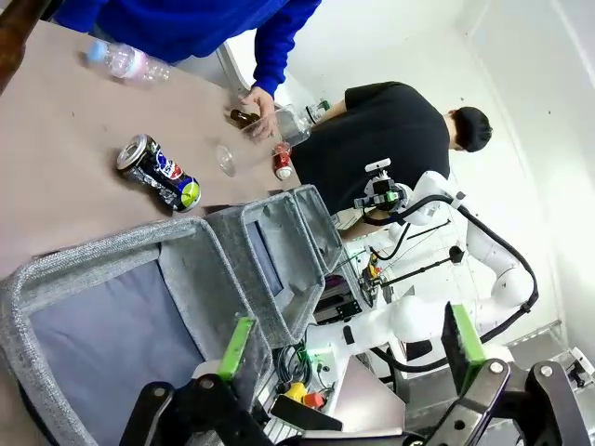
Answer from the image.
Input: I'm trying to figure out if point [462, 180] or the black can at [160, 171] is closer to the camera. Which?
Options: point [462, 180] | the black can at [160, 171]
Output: the black can at [160, 171]
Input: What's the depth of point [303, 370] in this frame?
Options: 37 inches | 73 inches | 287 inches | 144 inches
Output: 37 inches
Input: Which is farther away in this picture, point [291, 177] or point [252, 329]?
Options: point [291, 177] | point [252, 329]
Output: point [291, 177]
